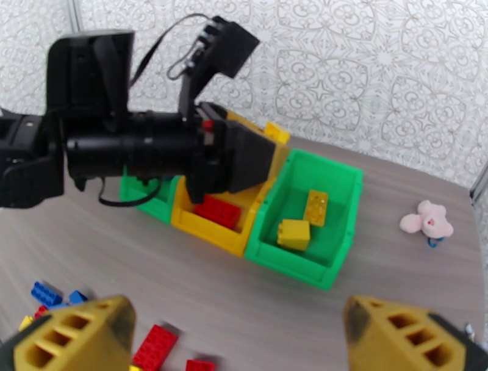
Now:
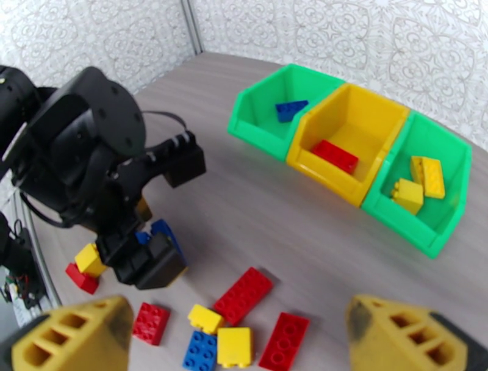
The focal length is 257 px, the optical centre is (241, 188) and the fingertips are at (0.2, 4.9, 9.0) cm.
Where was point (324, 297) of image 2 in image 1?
[225, 341]
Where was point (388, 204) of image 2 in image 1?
[270, 250]
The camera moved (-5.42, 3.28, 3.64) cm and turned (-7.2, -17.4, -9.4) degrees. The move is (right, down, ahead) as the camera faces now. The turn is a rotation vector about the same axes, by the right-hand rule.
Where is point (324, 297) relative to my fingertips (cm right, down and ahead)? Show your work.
Same point in image 1: (225, 341)
Lens distortion: too large to triangulate
Depth ≈ 25.5 cm
Right of the camera ≈ 9.3 cm
Down from the camera ≈ 12.2 cm
Offset = (right, down, depth) - fingertips = (9.3, 12.2, 25.5) - (0.2, 4.9, 9.0) = (9.1, 7.3, 16.5) cm
Between the fingers? no
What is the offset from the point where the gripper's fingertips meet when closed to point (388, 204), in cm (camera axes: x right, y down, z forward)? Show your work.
Same point in image 1: (270, 250)
Lens distortion: too large to triangulate
Depth ≈ 26.0 cm
Right of the camera ≈ 17.2 cm
Down from the camera ≈ 1.9 cm
Offset = (right, down, depth) - fingertips = (17.2, 1.9, 26.0) - (0.2, 4.9, 9.0) = (17.0, -3.0, 17.0) cm
Between the fingers? no
